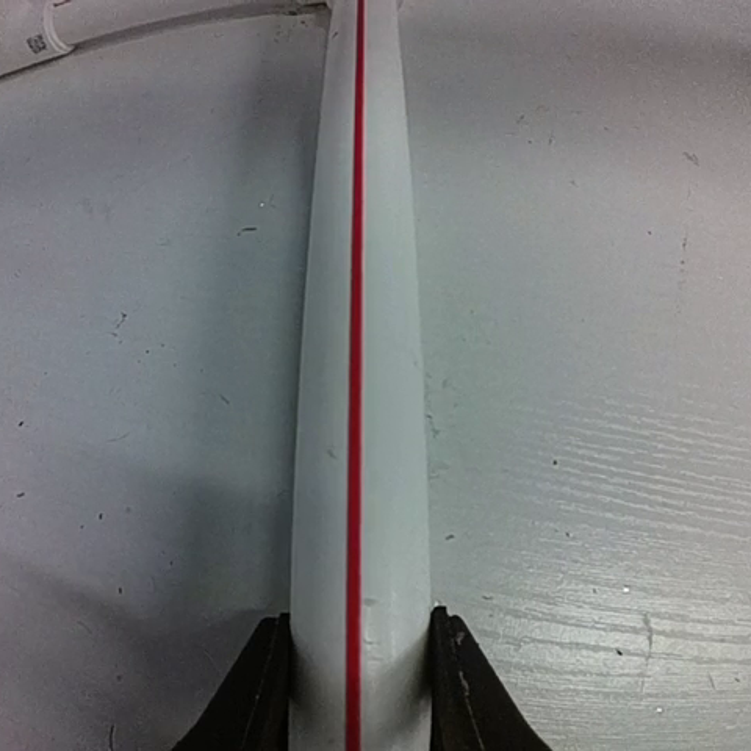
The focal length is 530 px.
To aim at the white pipe at (388, 603), where should the TCP go, across and up or down? Measure in m. Roughly is fine. right: 0.00m, up: 0.01m
I'd like the distance from the camera to the white pipe at (388, 603). Measure in m. Roughly is fine. approximately 0.09m
